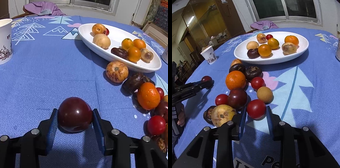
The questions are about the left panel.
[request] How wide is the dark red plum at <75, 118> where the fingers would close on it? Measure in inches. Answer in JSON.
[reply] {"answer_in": 1.5}
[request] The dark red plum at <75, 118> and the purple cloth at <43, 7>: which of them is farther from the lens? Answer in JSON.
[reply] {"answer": "purple cloth"}
